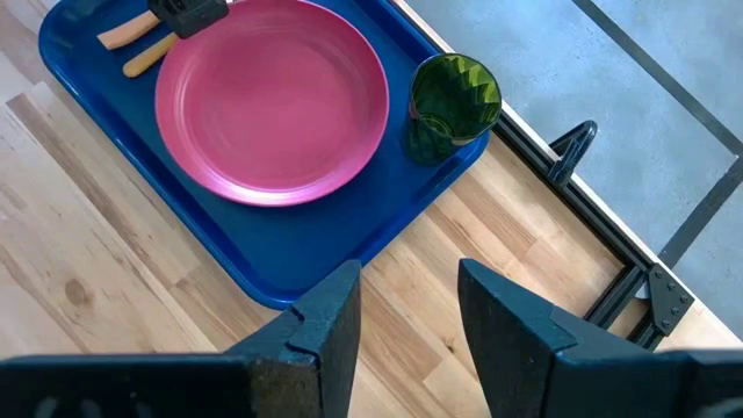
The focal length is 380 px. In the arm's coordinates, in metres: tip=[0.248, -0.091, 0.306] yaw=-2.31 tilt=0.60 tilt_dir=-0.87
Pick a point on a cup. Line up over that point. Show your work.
Cup: pixel (455, 92)
Spot straight below the gripper: (363, 295)
Offset right in the picture ≈ 0.089 m
Offset up in the picture ≈ 0.203 m
Picture right, in the arm's axes = (cos(yaw), sin(yaw)) = (cos(-2.31), sin(-2.31)) = (-0.674, -0.739)
Picture up, in the arm's axes = (-sin(yaw), cos(yaw)) = (0.739, -0.674)
Move = offset right * picture right + offset up * picture up = 0.089 * (-0.674, -0.739) + 0.203 * (0.739, -0.674) = (0.090, -0.203) m
Goal = tip + move = (0.248, -0.091) + (0.090, -0.203) = (0.338, -0.294) m
Length of the move = sqrt(0.090^2 + (-0.203)^2) = 0.222 m
Already lined up (within 0.02 m)? 0.222 >= 0.02, so no
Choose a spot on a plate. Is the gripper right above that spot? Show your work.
Plate: pixel (272, 93)
Spot straight below the gripper: (363, 295)
Offset right in the picture ≈ -0.112 m
Offset up in the picture ≈ 0.231 m
Picture right, in the arm's axes = (cos(yaw), sin(yaw)) = (cos(-2.31), sin(-2.31)) = (-0.674, -0.739)
Picture up, in the arm's axes = (-sin(yaw), cos(yaw)) = (0.739, -0.674)
Move = offset right * picture right + offset up * picture up = -0.112 * (-0.674, -0.739) + 0.231 * (0.739, -0.674) = (0.246, -0.073) m
Goal = tip + move = (0.248, -0.091) + (0.246, -0.073) = (0.494, -0.164) m
Length of the move = sqrt(0.246^2 + (-0.073)^2) = 0.257 m
Lined up (within 0.02 m)? 0.257 >= 0.02, so no
